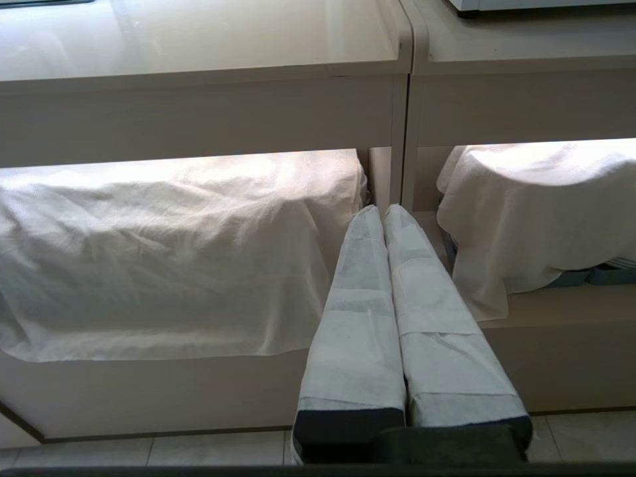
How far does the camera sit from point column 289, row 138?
0.502 m
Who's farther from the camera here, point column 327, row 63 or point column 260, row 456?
point column 260, row 456
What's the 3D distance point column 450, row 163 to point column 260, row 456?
0.791 m
